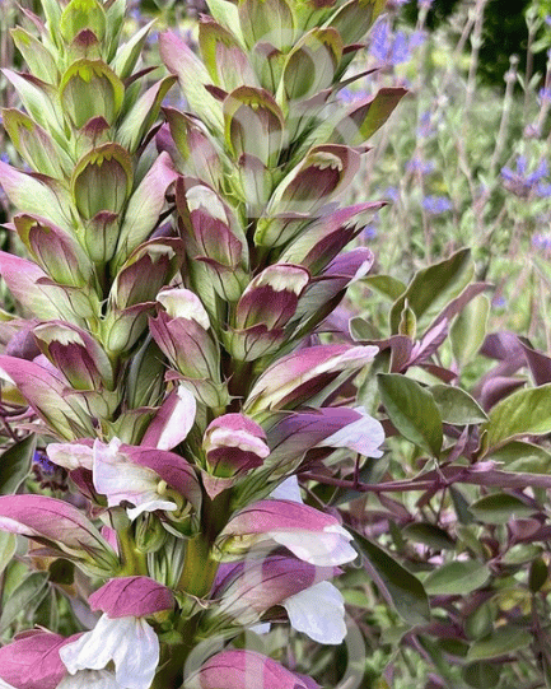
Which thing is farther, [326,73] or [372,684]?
[372,684]

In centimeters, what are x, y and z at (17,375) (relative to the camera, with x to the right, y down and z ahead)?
(-12, 1, 43)

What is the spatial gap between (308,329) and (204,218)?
3.1 inches

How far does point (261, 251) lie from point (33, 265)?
108 millimetres

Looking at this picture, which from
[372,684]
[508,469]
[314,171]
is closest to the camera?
[314,171]

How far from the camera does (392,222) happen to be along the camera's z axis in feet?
6.71

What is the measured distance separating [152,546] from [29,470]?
0.17 m

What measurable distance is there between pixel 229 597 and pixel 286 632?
40 centimetres

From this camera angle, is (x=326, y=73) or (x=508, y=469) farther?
(x=508, y=469)

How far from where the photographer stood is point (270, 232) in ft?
1.37

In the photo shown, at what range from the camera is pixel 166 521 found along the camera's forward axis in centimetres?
42

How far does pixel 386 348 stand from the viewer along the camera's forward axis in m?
0.64

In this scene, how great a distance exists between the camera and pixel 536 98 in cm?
239

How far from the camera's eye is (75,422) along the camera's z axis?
44 cm

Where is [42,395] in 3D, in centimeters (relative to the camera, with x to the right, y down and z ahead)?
(-11, 2, 43)

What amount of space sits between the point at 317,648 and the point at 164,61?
658 millimetres

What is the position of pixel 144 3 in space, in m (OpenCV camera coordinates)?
(-0.57, -1.48, 4.18)

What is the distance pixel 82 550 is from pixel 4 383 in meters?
0.22

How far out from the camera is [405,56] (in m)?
2.00

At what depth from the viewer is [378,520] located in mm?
867

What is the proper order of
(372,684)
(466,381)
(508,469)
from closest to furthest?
1. (508,469)
2. (372,684)
3. (466,381)

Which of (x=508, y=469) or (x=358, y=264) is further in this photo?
(x=508, y=469)

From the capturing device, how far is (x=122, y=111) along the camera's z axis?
43cm
